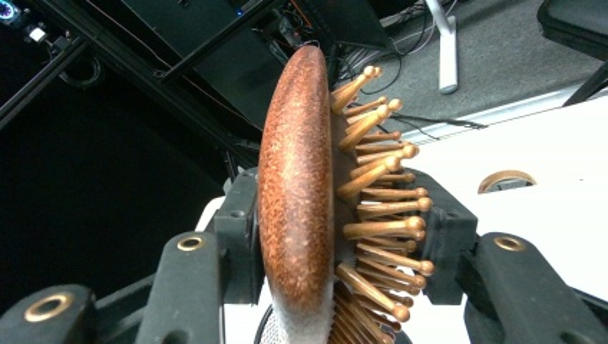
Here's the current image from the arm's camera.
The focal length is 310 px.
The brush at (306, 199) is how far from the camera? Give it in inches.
2.5 in

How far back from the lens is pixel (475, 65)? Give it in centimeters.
123.4 cm

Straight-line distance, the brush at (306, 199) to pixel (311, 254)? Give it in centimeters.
1.1 cm

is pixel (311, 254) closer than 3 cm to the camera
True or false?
false

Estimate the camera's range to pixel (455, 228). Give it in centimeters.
7.6 cm

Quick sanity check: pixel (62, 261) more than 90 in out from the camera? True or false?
false

